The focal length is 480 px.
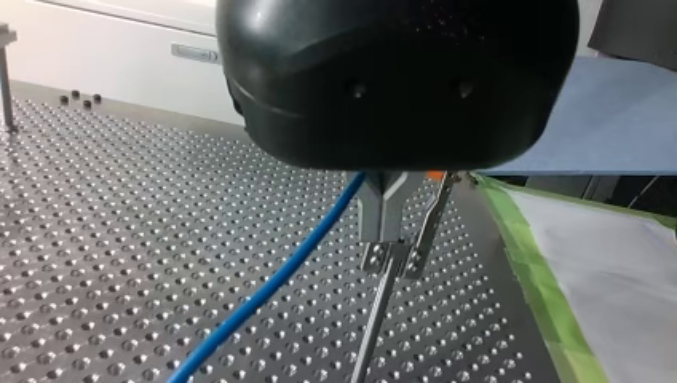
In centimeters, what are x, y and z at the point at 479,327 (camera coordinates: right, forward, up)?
(10.9, 38.9, -9.7)

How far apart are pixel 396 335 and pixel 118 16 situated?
98.5 centimetres

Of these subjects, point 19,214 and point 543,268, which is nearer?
point 19,214

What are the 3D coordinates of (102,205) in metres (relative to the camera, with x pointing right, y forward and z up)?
(-0.215, 0.435, 0.001)

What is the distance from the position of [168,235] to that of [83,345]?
0.440 ft

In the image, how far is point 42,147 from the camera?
20.06 inches

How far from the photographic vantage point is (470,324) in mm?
395

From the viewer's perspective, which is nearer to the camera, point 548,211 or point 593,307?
point 593,307

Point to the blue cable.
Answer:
(264, 294)

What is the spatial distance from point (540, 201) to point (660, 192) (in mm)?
562

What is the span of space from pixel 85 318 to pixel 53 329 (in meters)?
0.019

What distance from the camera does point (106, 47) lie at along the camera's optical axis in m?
1.061

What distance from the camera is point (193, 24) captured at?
1.045 meters

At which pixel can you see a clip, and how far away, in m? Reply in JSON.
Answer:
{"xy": [391, 259], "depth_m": 0.236}

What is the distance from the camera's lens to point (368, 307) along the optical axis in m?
0.382

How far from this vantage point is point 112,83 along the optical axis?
1100mm

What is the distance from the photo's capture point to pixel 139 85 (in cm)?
110.3

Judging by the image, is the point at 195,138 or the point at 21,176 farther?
the point at 195,138

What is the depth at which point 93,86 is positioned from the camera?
1101 mm
